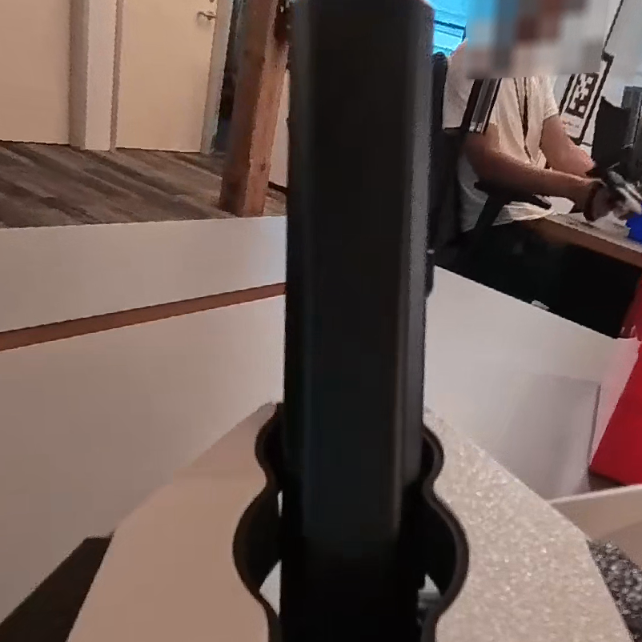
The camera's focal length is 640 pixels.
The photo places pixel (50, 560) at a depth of 215 mm.
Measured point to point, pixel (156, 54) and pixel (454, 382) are 4889 mm apart.
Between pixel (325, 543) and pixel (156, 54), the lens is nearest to pixel (325, 543).
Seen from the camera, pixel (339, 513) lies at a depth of 101 mm.
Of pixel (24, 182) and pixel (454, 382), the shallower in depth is pixel (454, 382).
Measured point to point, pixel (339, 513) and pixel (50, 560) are 159 mm apart.
